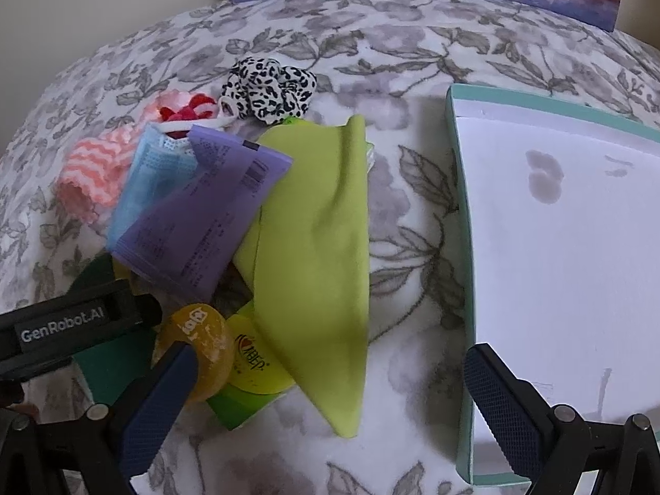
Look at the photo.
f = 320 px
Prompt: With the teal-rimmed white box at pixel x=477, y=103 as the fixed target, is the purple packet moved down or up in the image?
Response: Up.

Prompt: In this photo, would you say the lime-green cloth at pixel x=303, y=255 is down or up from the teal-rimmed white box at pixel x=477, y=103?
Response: Down.

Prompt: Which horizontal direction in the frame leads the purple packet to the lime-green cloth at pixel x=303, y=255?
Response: Right.

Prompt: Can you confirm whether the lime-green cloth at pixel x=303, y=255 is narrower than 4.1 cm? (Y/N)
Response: N.

